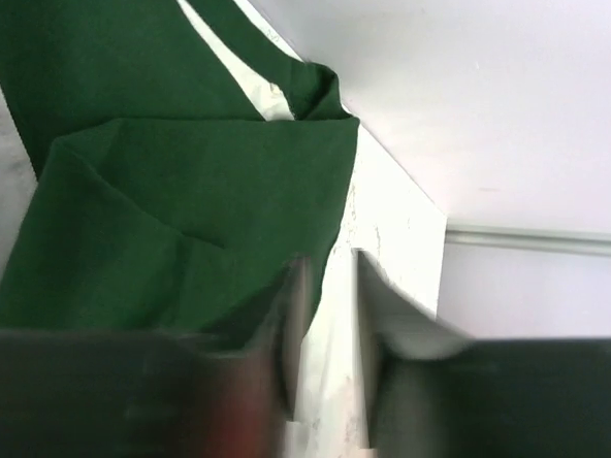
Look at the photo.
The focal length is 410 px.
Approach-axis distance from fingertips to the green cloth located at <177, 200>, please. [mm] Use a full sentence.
The remaining forward travel before the fingers are even with the green cloth located at <177, 200> is 31 mm.
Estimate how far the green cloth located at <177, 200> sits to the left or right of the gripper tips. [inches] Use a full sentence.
The lateral shift required before the jaws line up with the green cloth located at <177, 200> is 2.5 in left.
